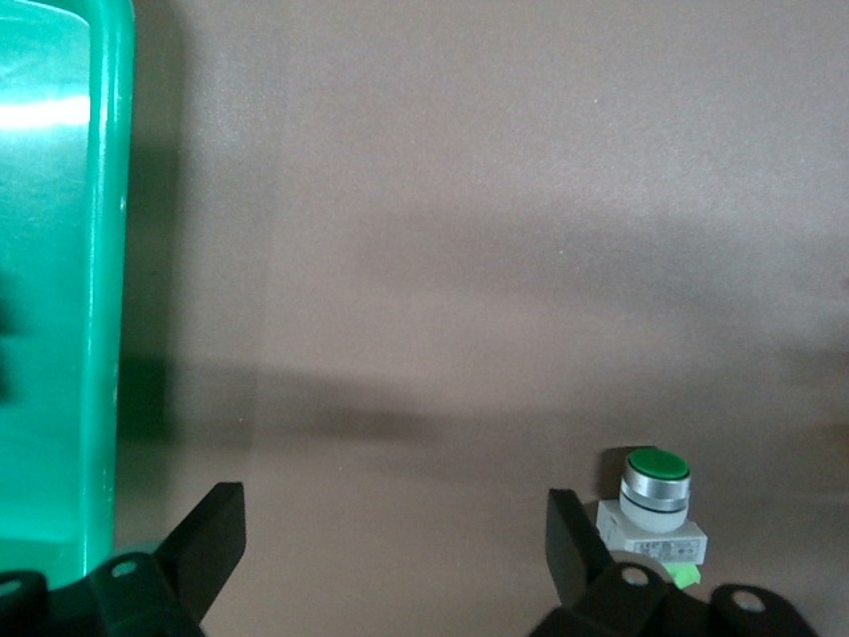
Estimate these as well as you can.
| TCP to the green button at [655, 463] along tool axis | 5.8 cm |
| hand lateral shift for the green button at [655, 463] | 10.9 cm right |
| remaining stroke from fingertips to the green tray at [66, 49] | 2.3 cm |
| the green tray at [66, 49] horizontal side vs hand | left |
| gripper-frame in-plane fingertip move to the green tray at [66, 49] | 11.3 cm left, 15.4 cm up |
